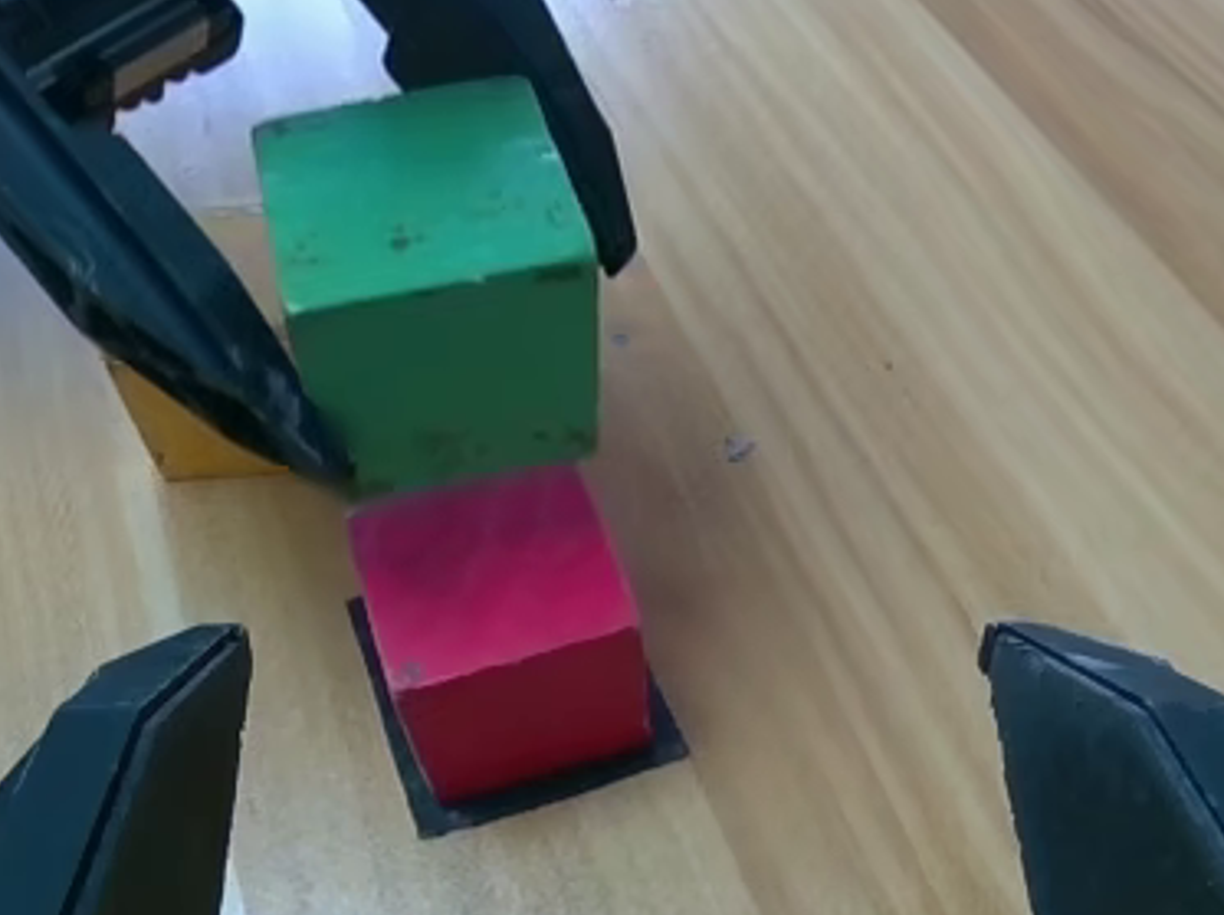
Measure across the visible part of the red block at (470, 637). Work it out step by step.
True span ~ 4.0 cm
Edges: (383, 661), (630, 594)
Span in pixels = sqrt((630 - 383)**2 + (661 - 594)**2) = 256 px
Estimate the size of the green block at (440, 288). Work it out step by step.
True span ~ 5.6 cm
Edges: (402, 95), (478, 474)
Span in pixels = sqrt((478 - 402)**2 + (474 - 95)**2) = 387 px
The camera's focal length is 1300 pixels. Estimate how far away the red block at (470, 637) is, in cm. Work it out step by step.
Distance = focal length * true span / span in pixels = 1300 * 4.0 / 256 = 20.3 cm
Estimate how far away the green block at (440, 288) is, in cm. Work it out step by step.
Distance = focal length * true span / span in pixels = 1300 * 5.6 / 387 = 18.8 cm
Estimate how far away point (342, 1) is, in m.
0.376
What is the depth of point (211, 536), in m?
0.271
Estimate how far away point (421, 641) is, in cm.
20.5
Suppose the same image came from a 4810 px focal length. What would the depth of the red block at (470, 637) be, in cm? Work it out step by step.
Distance = focal length * true span / span in pixels = 4810 * 4.0 / 256 = 75.2 cm
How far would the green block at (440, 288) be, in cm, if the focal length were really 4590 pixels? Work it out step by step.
Distance = focal length * true span / span in pixels = 4590 * 5.6 / 387 = 66.4 cm
